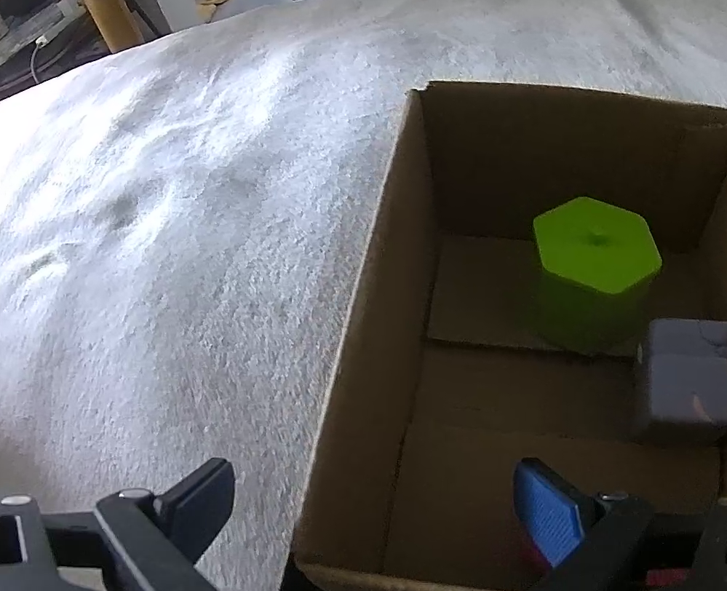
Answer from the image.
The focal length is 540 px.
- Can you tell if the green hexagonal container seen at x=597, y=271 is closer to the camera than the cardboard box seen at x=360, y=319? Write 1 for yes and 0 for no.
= 0
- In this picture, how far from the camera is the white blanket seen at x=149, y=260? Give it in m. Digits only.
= 0.326
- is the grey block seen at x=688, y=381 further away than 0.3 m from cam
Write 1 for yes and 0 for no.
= 0
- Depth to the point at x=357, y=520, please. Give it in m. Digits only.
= 0.145
